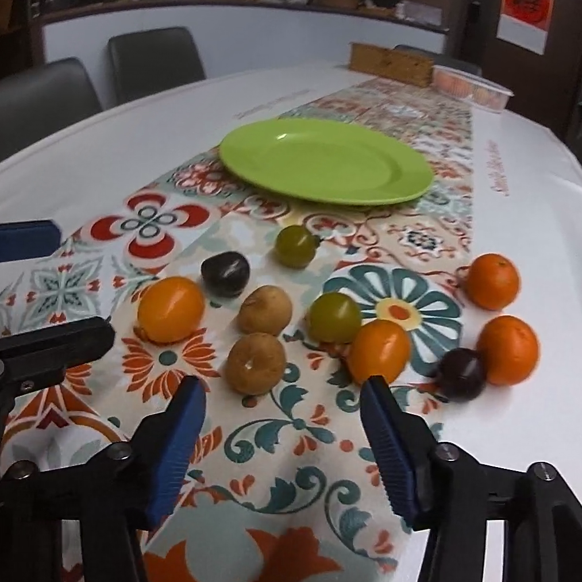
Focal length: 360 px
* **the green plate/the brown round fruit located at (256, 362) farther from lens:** The green plate
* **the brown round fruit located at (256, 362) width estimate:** 2.5 centimeters
